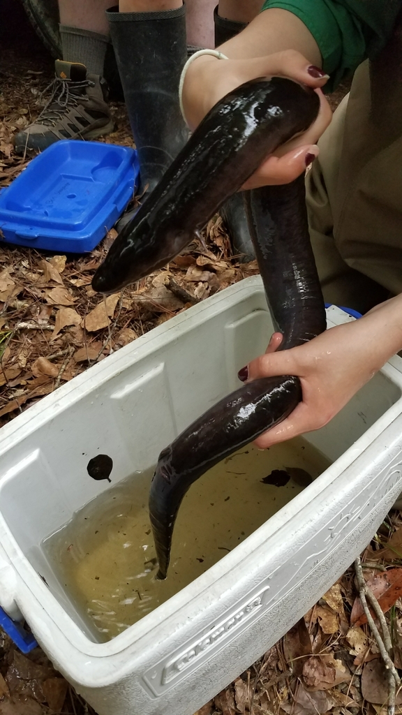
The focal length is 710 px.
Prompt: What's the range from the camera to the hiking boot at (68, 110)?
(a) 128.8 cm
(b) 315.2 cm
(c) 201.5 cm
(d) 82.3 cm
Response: a

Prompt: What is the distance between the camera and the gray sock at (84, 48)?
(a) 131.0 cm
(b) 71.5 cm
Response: a

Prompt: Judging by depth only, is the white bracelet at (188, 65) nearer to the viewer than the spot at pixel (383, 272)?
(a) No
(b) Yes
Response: b

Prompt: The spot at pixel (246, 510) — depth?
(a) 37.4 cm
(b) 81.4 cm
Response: b

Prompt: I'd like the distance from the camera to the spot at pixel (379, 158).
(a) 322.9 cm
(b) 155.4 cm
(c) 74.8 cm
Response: c

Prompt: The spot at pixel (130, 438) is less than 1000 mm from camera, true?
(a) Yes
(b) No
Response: a

